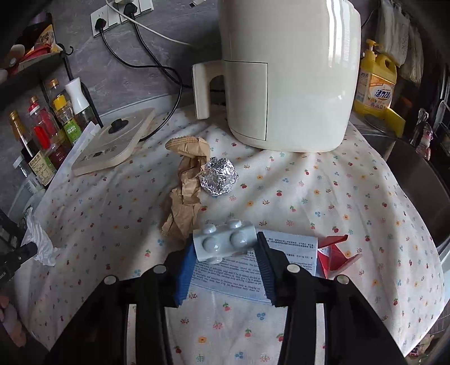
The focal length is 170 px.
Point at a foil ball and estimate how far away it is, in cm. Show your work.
Location: (219, 177)
Edge pixels: (206, 191), (230, 162)
Size in the image = √((230 − 206)² + (191 − 162)²) = 38 px
True size ≈ 4.4 cm
Depth = focal length × true size ÷ size in the image = 170 × 4.4 ÷ 38 = 19.7 cm
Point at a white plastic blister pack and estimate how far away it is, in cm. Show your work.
Location: (222, 238)
Edge pixels: (222, 224), (228, 256)
Size in the image = √((228 − 222)² + (256 − 224)²) = 33 px
True size ≈ 2.3 cm
Depth = focal length × true size ÷ size in the image = 170 × 2.3 ÷ 33 = 11.8 cm
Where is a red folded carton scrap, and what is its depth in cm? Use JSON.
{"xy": [335, 252], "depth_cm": 14.0}
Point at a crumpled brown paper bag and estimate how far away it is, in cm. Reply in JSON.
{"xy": [188, 191], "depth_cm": 19.8}
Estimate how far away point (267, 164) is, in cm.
23.2
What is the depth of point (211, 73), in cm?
23.4
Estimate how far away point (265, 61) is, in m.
0.15
